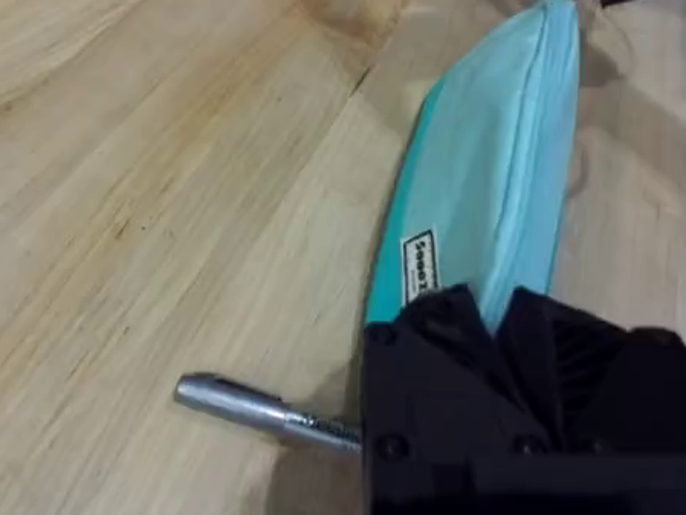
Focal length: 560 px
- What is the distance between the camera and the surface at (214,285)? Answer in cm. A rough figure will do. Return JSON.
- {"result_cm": 25}
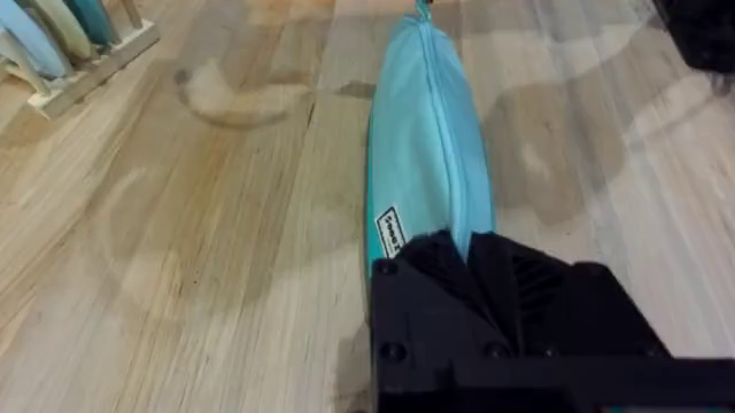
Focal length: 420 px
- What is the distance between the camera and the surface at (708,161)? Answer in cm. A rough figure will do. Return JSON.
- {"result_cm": 37}
